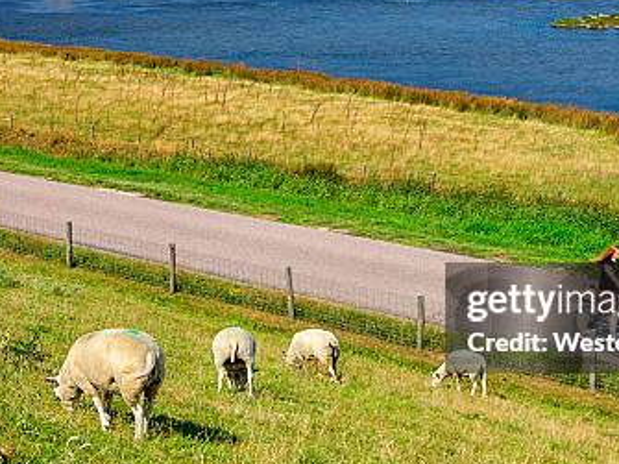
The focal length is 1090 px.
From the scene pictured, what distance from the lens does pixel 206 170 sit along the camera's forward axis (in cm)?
4415

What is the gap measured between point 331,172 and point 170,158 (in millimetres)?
7519

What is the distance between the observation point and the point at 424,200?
3909cm

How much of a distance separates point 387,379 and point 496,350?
395cm

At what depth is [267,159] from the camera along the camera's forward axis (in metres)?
45.6

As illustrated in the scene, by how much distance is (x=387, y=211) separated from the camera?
124 feet

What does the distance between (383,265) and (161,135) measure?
24.4 meters

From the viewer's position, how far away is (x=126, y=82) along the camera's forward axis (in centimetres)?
6678

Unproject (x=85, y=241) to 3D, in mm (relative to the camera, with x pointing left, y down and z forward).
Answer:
(6586, 266, 32410)

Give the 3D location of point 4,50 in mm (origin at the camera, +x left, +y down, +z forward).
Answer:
(22216, -13212, 79809)

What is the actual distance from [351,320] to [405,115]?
32297mm

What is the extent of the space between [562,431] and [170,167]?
1149 inches

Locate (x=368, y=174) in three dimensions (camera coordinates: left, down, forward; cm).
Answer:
(-233, -226, 4283)

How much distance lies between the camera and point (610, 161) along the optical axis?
4517 cm

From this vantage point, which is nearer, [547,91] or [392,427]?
[392,427]

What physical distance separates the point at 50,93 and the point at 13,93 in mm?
2184

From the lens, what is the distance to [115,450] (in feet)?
39.9

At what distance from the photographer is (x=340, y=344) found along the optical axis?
24.6 m

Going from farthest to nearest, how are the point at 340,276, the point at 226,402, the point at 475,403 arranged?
1. the point at 340,276
2. the point at 475,403
3. the point at 226,402

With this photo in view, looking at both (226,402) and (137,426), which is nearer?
(137,426)

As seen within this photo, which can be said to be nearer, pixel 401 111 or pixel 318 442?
pixel 318 442

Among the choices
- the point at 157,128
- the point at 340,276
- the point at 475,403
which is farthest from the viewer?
the point at 157,128

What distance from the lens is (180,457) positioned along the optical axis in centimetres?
1257
